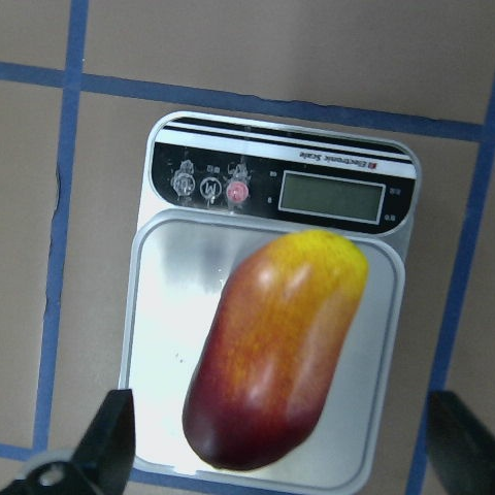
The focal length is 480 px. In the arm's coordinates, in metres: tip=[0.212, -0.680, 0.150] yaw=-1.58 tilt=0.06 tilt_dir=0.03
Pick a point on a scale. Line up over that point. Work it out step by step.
Scale: pixel (231, 183)
Spot straight below the gripper: (266, 323)
Error right in the picture ≈ -0.017 m
Error up in the picture ≈ 0.057 m
Picture right, in the arm's axes = (cos(yaw), sin(yaw)) = (cos(-1.58), sin(-1.58)) = (-0.009, -1.000)
Picture up, in the arm's axes = (-sin(yaw), cos(yaw)) = (1.000, -0.009)
Move = error right × picture right + error up × picture up = -0.017 × (-0.009, -1.000) + 0.057 × (1.000, -0.009) = (0.057, 0.016) m
Target = tip + move = (0.212, -0.680) + (0.057, 0.016) = (0.269, -0.664) m
Distance to move = √(0.057² + 0.016²) = 0.059 m
Already lined up (within 0.02 m)? 0.059 ≥ 0.02, so no
